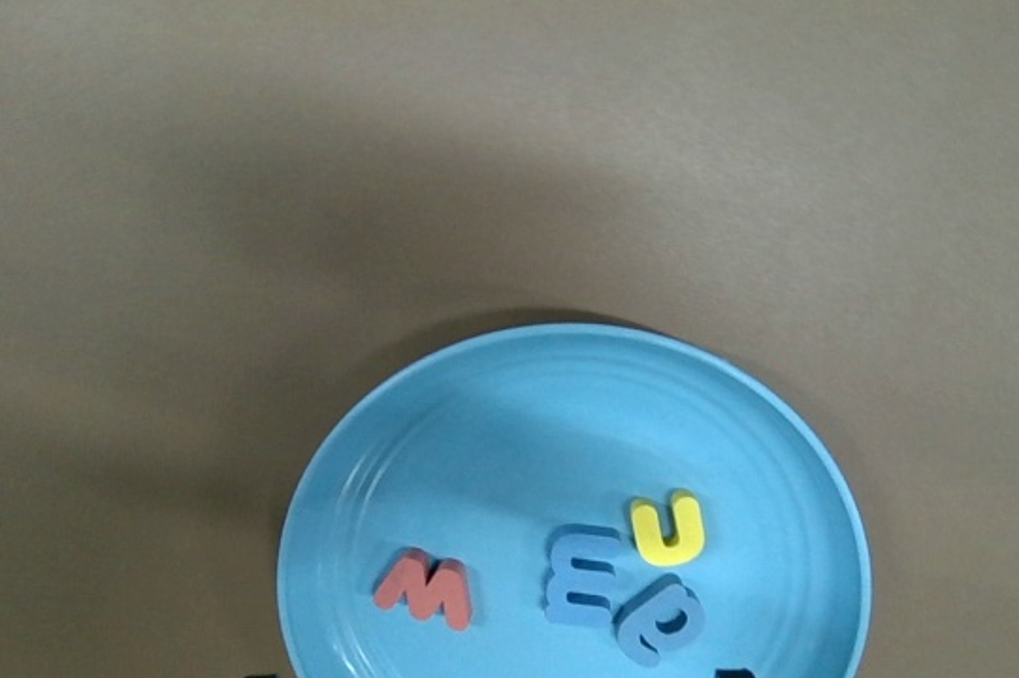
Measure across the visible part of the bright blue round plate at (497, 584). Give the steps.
Physical size ≈ 19.4 cm
Edges: (279, 584), (869, 584)
Apparent size = 869 − 279 = 590 px
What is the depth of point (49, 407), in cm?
25.3
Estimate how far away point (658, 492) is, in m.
0.249
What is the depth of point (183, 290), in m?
0.239
